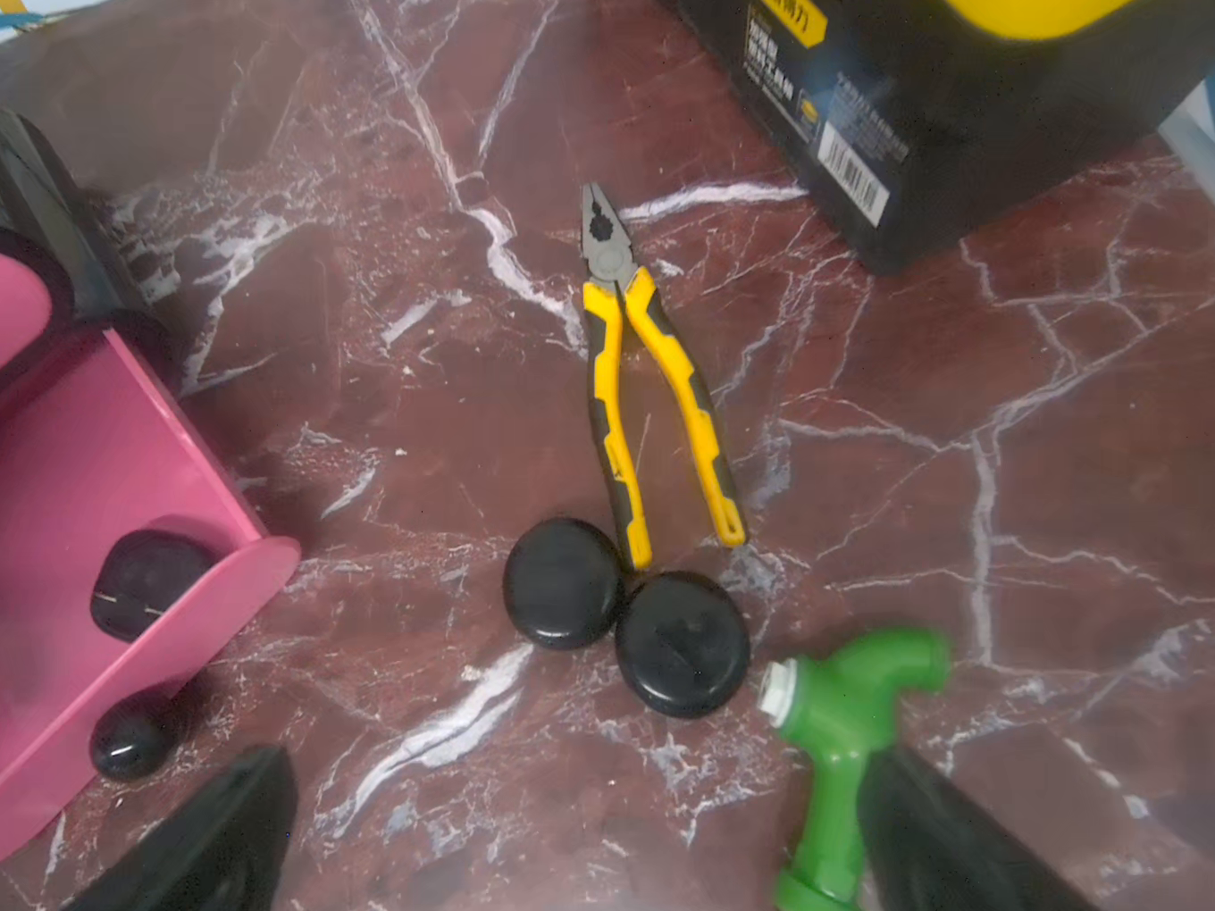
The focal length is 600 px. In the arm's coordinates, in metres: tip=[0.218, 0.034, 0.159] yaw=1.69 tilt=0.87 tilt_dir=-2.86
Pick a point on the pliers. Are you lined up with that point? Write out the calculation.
Pliers: at (618, 292)
Going straight down, the gripper lands at: (644, 732)
Error right in the image ≈ -0.004 m
Error up in the image ≈ 0.173 m
Image right, in the arm's axes = (cos(yaw), sin(yaw)) = (cos(1.69), sin(1.69)) = (-0.119, 0.993)
Image up, in the arm's axes = (-sin(yaw), cos(yaw)) = (-0.993, -0.119)
Move = error right × image right + error up × image up = -0.004 × (-0.119, 0.993) + 0.173 × (-0.993, -0.119) = (-0.171, -0.025) m
Target = tip + move = (0.218, 0.034) + (-0.171, -0.025) = (0.047, 0.009) m
Distance to move = √((-0.171)² + (-0.025)²) = 0.173 m
Lined up (within 0.02 m)? 0.173 ≥ 0.02, so no
